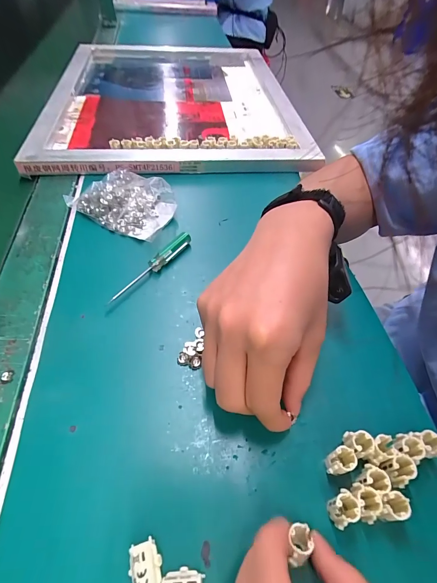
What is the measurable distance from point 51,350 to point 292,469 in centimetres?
20.9

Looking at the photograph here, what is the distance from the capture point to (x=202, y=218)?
1.573 ft

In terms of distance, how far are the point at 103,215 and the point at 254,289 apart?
0.24 metres

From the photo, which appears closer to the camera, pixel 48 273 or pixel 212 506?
pixel 212 506

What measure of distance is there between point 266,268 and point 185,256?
159 mm

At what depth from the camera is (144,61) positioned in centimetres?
66.9

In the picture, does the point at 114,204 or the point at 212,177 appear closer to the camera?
the point at 114,204

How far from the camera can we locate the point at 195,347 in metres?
0.26

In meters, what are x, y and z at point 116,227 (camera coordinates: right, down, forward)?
(-0.115, -0.072, 0.350)

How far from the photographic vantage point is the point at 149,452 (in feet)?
0.71

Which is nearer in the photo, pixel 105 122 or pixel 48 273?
pixel 48 273

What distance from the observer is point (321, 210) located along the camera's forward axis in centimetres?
23.4

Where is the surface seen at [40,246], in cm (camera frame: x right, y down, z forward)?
(-18.9, -4.8, 32.8)

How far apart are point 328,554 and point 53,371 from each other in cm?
22.2

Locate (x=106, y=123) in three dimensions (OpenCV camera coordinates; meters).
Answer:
(-0.184, -0.276, 0.509)

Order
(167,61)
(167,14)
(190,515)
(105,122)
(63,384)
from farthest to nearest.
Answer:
(167,14) → (167,61) → (105,122) → (63,384) → (190,515)

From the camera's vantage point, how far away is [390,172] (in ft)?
1.04

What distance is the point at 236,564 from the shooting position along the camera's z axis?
183mm

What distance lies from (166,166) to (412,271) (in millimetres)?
418

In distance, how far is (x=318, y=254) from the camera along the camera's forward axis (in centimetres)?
20.7

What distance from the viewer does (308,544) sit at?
0.563 ft

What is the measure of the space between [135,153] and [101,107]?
18.5 cm

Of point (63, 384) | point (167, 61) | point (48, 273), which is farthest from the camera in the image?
point (167, 61)
